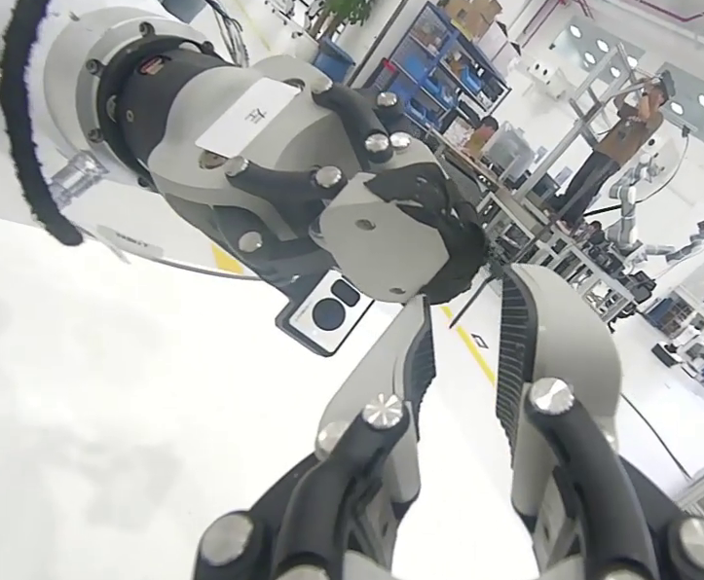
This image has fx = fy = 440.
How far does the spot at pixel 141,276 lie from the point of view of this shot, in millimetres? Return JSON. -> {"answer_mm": 543}
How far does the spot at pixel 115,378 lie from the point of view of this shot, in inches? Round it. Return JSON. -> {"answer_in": 17}
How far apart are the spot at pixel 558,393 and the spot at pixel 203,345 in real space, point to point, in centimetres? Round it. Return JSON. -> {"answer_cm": 48}
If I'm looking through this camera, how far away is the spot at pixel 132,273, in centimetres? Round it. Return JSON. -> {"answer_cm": 54}
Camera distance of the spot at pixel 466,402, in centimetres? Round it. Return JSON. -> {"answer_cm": 212}
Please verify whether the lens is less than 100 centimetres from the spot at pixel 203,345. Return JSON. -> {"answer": true}
